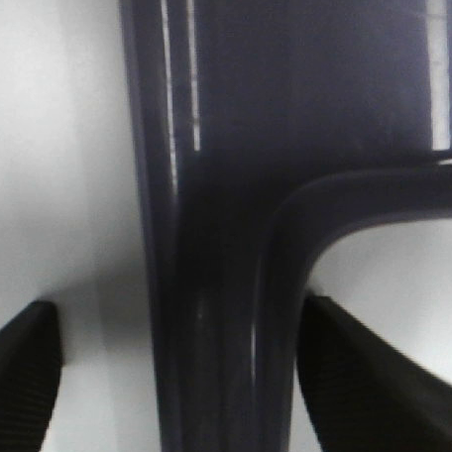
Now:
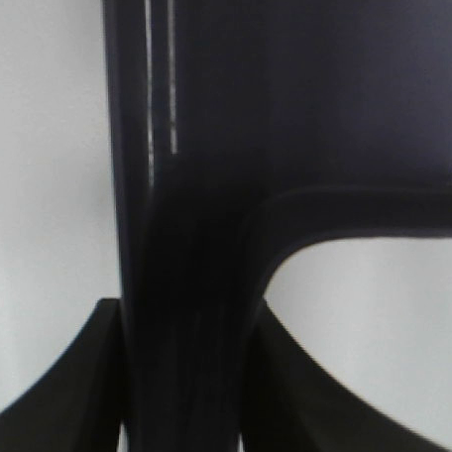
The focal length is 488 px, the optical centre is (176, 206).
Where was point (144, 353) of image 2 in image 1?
moved
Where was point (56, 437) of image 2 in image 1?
on the gripper
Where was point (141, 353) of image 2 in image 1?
moved
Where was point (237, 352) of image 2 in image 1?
on the gripper
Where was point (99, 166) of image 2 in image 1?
[54, 180]
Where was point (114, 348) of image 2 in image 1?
on the gripper
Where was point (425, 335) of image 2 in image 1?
out of view
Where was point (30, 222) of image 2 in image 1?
out of view
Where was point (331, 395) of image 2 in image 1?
on the gripper
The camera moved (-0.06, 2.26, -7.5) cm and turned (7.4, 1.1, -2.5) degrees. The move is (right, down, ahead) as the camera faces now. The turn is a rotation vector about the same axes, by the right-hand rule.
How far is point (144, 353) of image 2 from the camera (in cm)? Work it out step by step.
In image 1: it moved, so can't triangulate
Estimated depth ≈ 12.5 cm
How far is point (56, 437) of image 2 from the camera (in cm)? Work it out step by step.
In image 1: it moves with the camera, so can't triangulate
Estimated depth ≈ 6.6 cm
